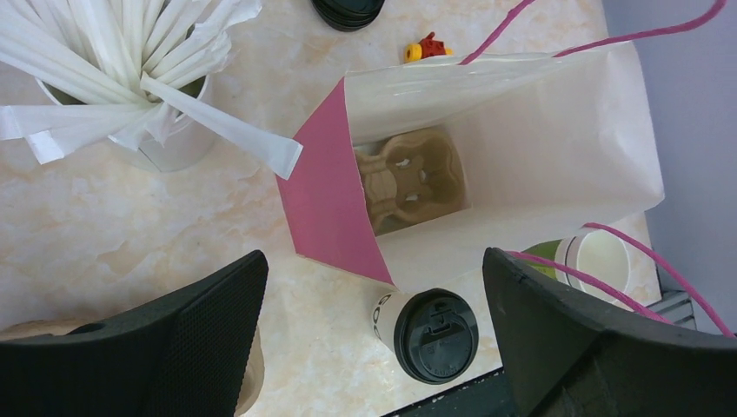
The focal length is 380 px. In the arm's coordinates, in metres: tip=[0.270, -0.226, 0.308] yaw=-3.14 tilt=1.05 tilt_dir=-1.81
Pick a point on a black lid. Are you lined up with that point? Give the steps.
Black lid: pixel (436, 332)
Going straight down, the gripper lands at: (274, 258)
Error right in the image ≈ 0.138 m
Error up in the image ≈ -0.069 m
Image right, in the arm's axes = (cos(yaw), sin(yaw)) = (cos(-3.14), sin(-3.14)) = (-1.000, -0.002)
Image up, in the arm's axes = (-sin(yaw), cos(yaw)) = (0.002, -1.000)
Move = error right · image right + error up · image up = 0.138 · (-1.000, -0.002) + (-0.069) · (0.002, -1.000) = (-0.138, 0.069) m
Goal = tip + move = (0.270, -0.226) + (-0.138, 0.069) = (0.132, -0.157) m
Distance to move = √((-0.138)² + 0.069²) = 0.154 m
Lined up (within 0.02 m)? 0.154 ≥ 0.02, so no
